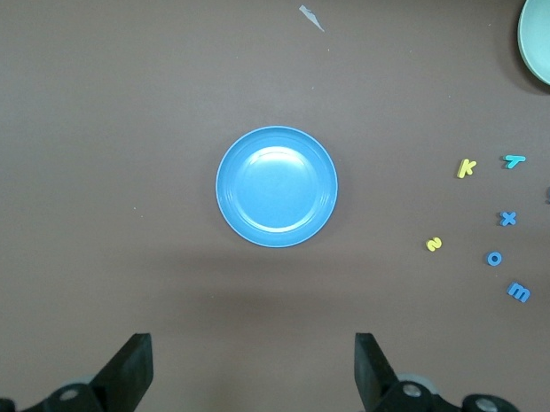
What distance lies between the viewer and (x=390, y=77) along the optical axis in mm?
570

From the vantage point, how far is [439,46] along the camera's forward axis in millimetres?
568

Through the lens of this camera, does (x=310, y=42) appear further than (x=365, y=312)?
No

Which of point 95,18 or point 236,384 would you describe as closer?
point 95,18

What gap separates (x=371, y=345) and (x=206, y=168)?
483mm

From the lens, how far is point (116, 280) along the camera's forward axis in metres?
0.592

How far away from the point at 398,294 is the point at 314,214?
21.3 cm

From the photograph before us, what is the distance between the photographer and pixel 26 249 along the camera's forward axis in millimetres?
582

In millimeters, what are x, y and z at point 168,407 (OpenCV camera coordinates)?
(-195, 367, 617)

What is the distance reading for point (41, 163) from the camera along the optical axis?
569 millimetres

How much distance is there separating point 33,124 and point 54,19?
16.9 centimetres

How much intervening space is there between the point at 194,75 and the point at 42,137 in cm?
27.2

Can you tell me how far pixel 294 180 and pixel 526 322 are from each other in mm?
499

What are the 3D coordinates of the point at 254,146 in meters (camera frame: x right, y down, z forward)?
(-0.034, -0.097, 0.565)

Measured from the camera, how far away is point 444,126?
22.86 inches

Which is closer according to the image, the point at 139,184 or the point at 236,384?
the point at 139,184

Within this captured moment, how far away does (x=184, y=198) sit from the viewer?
581 mm

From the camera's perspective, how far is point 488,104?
579 mm

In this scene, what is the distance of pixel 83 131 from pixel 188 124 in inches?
6.82

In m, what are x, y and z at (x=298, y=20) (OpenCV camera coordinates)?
(0.038, -0.300, 0.557)

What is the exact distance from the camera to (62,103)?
561mm
